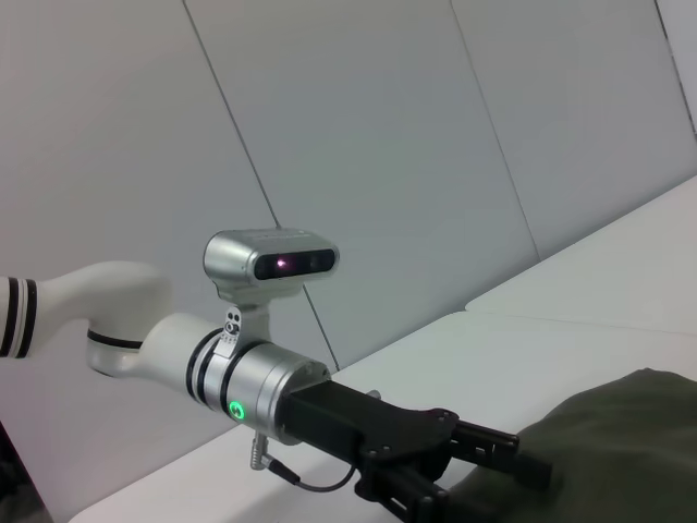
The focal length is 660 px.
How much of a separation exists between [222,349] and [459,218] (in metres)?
0.58

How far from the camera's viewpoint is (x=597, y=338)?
0.69 m

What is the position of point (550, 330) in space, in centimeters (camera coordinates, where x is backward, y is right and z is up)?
(-75.7, 22.4, -7.7)

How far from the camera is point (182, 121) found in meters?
0.83

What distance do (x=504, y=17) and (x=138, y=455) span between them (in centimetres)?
82.0

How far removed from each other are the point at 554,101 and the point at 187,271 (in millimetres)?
640

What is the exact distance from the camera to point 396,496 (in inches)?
14.97

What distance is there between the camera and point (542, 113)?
1061mm

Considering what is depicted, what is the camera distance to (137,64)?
0.81 metres

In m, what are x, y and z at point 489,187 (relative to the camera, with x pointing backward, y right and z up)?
(-1.026, 0.209, 0.118)

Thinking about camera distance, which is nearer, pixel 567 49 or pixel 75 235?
pixel 75 235

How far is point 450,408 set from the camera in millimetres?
667

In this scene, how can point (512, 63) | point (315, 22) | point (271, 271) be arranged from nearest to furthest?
1. point (271, 271)
2. point (315, 22)
3. point (512, 63)

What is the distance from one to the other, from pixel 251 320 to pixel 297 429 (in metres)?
0.10

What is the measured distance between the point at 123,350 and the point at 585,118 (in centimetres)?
84.6

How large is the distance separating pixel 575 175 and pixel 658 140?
0.19 metres

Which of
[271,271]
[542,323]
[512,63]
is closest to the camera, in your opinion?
[271,271]

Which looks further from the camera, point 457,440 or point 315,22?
point 315,22

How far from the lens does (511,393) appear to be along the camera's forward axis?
2.103ft

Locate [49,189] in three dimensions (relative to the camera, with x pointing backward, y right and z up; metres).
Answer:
(-0.778, -0.357, 0.087)

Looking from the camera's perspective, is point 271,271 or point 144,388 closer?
point 271,271

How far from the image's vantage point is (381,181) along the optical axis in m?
0.95

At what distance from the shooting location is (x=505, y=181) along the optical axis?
103.7cm
